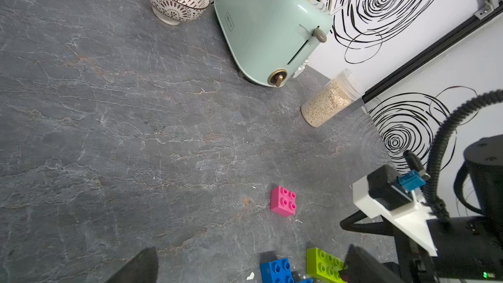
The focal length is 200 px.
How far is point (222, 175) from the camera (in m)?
0.279
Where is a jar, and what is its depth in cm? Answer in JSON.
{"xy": [328, 103], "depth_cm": 43.8}
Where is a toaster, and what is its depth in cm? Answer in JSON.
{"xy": [264, 29], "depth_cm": 34.3}
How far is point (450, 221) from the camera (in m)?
0.225
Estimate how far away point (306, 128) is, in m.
0.466
